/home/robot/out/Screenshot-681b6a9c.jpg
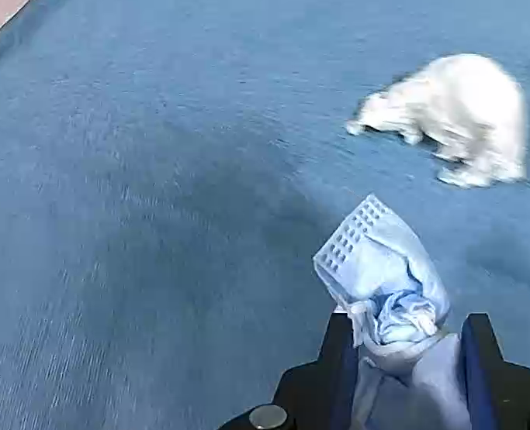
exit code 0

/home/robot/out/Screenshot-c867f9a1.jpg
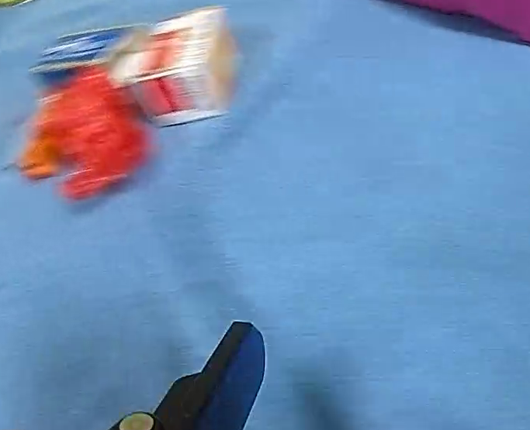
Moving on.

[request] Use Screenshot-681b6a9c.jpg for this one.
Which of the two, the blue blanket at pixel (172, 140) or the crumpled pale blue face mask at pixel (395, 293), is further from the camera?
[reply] blue blanket
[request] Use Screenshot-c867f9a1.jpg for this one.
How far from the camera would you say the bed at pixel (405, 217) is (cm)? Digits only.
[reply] 26.6
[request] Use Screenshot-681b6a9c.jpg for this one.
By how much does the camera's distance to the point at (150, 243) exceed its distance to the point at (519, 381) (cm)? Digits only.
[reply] 11.1
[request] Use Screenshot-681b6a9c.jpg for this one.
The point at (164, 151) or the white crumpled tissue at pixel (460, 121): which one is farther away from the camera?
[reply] point at (164, 151)
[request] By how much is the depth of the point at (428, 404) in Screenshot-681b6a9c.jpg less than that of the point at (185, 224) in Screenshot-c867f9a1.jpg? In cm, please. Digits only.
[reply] 18.5
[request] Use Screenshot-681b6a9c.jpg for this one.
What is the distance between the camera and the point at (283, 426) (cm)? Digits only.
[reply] 7.9
